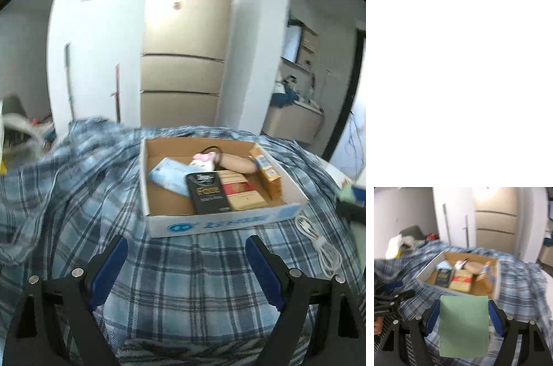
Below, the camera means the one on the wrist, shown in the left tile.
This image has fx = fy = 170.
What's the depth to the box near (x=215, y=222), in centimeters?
19.0 cm
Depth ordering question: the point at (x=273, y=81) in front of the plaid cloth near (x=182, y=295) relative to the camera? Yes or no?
no
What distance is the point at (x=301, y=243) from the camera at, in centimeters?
20.1 cm
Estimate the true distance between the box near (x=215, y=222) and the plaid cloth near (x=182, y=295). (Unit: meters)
0.089 m
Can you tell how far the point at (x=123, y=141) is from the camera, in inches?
14.5 in
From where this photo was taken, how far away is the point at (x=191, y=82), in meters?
0.967 m
